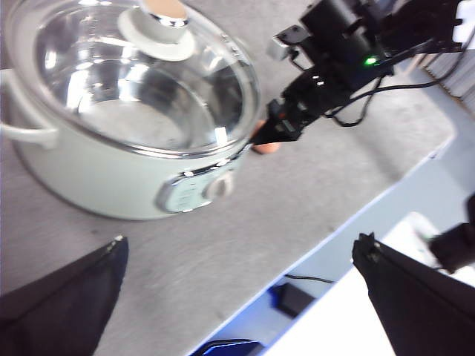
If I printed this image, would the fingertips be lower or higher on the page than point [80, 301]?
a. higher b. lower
a
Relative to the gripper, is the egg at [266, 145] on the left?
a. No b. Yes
a
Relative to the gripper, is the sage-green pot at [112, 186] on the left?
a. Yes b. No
a
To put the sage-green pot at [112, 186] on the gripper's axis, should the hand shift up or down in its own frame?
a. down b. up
a
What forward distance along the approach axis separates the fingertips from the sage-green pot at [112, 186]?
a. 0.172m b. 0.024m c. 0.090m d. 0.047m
a
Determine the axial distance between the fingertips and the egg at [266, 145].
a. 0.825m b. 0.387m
b
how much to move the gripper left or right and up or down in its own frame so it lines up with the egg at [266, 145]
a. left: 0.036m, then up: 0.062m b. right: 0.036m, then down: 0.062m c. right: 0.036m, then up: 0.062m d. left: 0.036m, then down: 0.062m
b
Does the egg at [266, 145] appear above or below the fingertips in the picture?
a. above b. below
a
